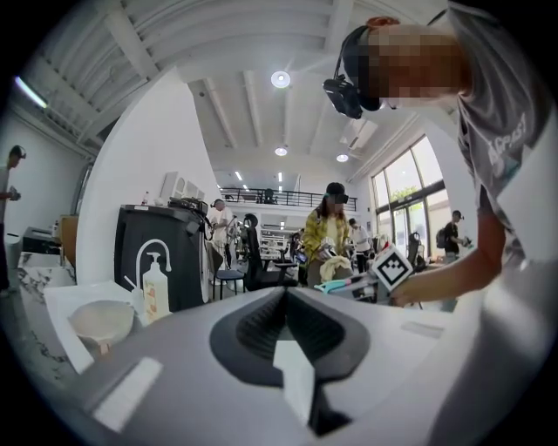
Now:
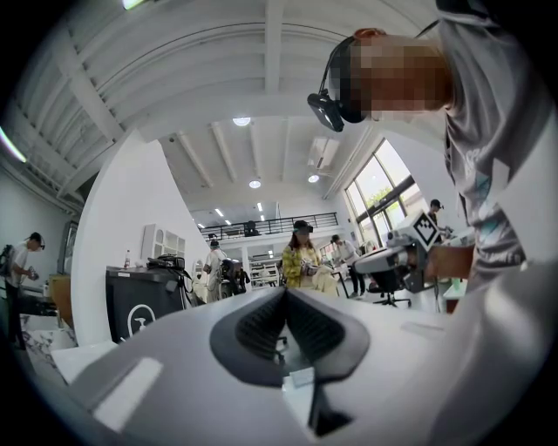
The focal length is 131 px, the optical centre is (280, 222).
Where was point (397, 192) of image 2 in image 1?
[424, 193]
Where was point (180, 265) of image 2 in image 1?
[203, 210]
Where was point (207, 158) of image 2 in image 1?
[235, 118]
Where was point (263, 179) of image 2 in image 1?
[290, 148]
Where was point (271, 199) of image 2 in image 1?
[294, 171]
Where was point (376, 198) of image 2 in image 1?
[400, 194]
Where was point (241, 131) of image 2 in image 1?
[276, 95]
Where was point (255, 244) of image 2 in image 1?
[269, 212]
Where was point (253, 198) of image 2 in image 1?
[275, 166]
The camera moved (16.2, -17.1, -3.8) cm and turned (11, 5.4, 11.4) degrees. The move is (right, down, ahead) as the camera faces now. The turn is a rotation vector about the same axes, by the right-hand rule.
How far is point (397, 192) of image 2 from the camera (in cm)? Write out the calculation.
Match in image 1: (424, 193)
Lens distortion: too large to triangulate
Depth ≈ 355.9 cm
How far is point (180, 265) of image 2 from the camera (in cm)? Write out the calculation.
Match in image 1: (203, 210)
Lens distortion: too large to triangulate
Depth ≈ 102.6 cm
